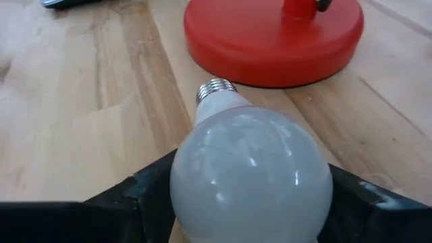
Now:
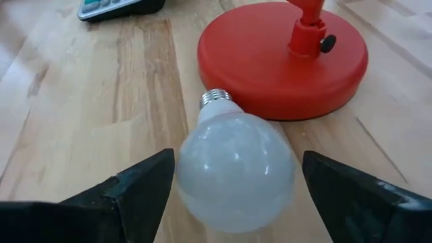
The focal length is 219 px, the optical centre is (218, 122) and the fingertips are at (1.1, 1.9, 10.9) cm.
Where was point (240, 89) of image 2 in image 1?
[235, 57]
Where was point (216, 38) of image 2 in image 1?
[201, 9]
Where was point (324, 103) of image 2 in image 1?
[325, 66]
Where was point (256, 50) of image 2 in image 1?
[247, 17]
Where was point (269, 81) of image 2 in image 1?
[265, 46]
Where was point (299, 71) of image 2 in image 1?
[295, 34]
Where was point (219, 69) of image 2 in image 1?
[210, 39]
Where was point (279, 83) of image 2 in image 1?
[276, 48]
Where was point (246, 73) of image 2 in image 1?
[240, 40]
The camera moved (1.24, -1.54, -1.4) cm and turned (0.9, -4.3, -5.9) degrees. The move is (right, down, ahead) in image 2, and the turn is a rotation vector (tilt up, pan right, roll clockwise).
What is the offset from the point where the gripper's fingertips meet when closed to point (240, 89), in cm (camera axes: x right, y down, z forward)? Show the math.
In image 1: (235, 57)
Lens distortion: small
Without the rotation = (235, 57) rotated by (-0.9, 4.3, 5.9) degrees = (258, 63)
Shift in y = 63 - 89 = -26 px
Pixels from centre = 63 - 122 = -59 px
Depth = (focal length × move down - pixels from centre × move ahead) / shift = (219 × (-1.54) - (-59) × (-1.4)) / (-26) = (-337.26 - 82.6) / (-26) = -419.86 / (-26) = 16.1 cm
Right of the camera = (x - centre x) × depth / focal length = (240 - 218) × 16.1 / 219 = 1.6 cm
Down from the camera = (y - centre y) × depth / focal length = (89 - 122) × 16.1 / 219 = -2.4 cm
Offset = (right, down, depth) - fingertips = (1.6, -2.4, 16.1) - (1.1, 1.9, 10.9) = (0.5, -4.3, 5.2) cm
Between the fingers? no
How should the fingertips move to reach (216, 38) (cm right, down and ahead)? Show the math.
In image 1: (201, 9)
Lens distortion: small
Without the rotation = (201, 9) rotated by (-0.9, 4.3, 5.9) degrees = (229, 13)
Shift in y = 13 - 38 = -25 px
Pixels from centre = 13 - 122 = -109 px
Depth = (focal length × move down - pixels from centre × move ahead) / shift = (219 × (-1.54) - (-109) × (-1.4)) / (-25) = (-337.26 - 152.6) / (-25) = -489.86 / (-25) = 19.6 cm
Right of the camera = (x - centre x) × depth / focal length = (216 - 218) × 19.6 / 219 = -0.2 cm
Down from the camera = (y - centre y) × depth / focal length = (38 - 122) × 19.6 / 219 = -7.5 cm
Offset = (right, down, depth) - fingertips = (-0.2, -7.5, 19.6) - (1.1, 1.9, 10.9) = (-1.3, -9.4, 8.7) cm
Between the fingers? no
